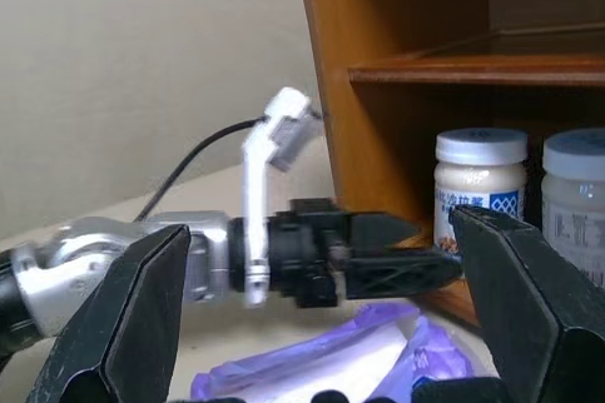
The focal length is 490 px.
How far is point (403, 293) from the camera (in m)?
0.283
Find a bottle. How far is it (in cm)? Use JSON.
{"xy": [480, 172], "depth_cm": 29.1}
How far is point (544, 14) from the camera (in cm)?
37.9
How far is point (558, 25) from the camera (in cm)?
37.1
